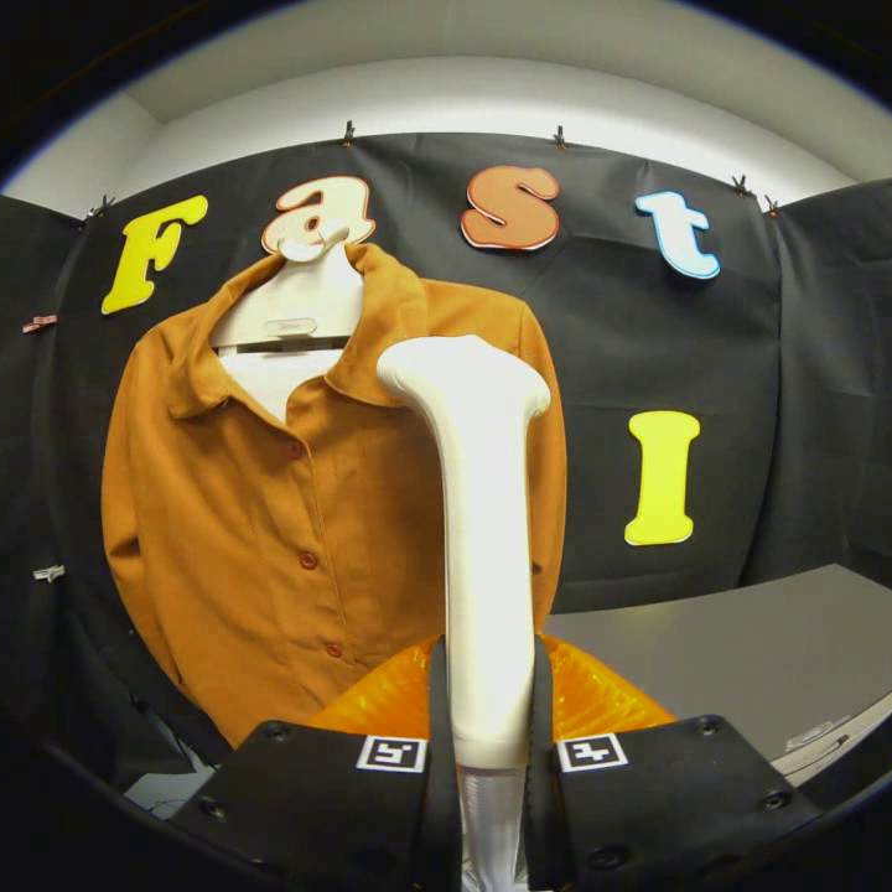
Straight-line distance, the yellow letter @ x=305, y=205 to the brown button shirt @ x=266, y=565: 0.822 m.
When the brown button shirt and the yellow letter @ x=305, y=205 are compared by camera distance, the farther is the yellow letter.
